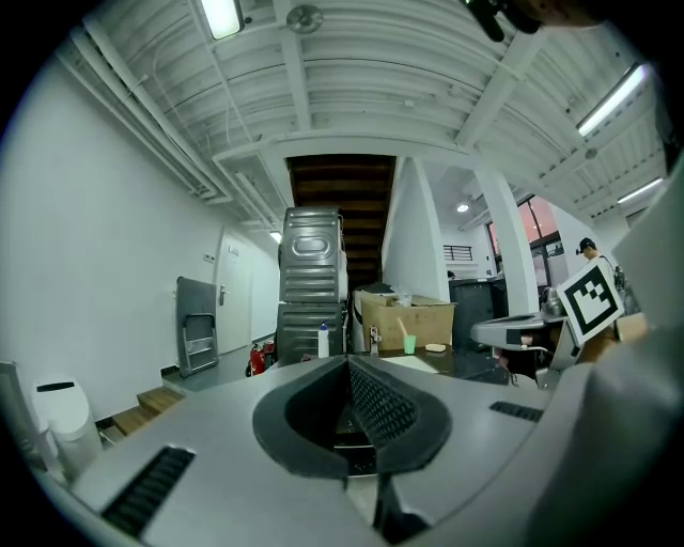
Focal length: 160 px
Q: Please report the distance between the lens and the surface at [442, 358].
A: 67.9 centimeters
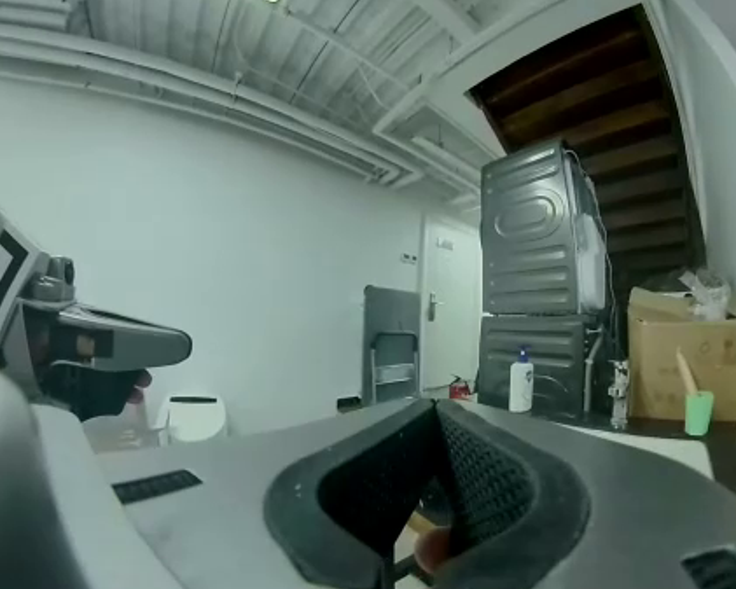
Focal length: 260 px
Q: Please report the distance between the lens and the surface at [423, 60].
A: 147.3 centimeters
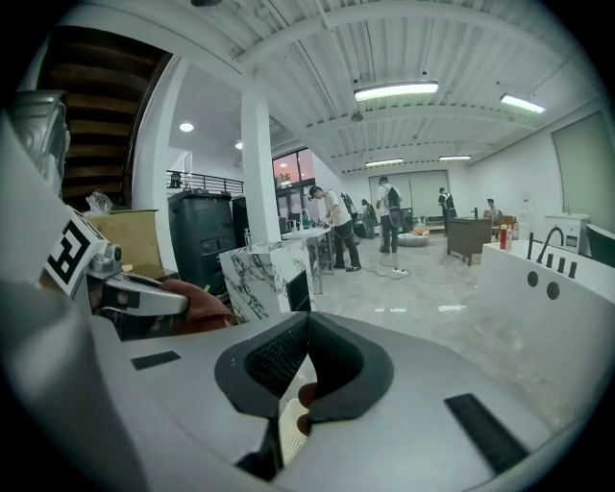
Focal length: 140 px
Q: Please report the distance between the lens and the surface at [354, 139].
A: 326.7 centimeters
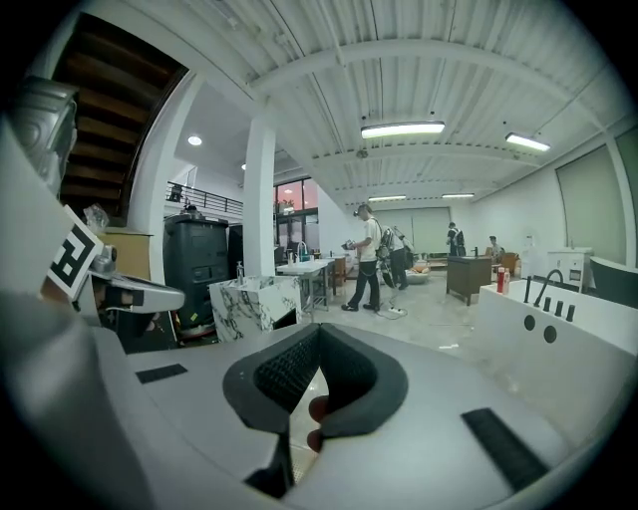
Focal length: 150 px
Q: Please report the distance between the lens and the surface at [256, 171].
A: 140.3 centimeters
